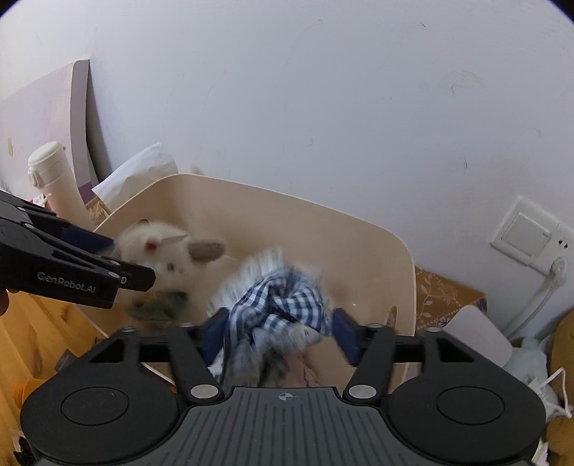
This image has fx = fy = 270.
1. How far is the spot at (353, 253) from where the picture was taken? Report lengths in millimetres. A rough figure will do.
239 mm.
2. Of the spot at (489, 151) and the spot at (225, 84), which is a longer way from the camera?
The spot at (225, 84).
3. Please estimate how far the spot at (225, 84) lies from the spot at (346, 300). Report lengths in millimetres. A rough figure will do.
287 mm.
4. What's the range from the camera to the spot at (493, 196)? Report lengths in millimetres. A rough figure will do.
224 mm.
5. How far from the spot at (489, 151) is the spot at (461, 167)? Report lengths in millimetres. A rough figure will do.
38 mm.
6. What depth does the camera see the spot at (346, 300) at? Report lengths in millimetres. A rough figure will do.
269 mm.
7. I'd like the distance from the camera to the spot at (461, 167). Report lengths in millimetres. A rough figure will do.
225 mm.
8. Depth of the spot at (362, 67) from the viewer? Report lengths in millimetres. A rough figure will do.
207 mm.
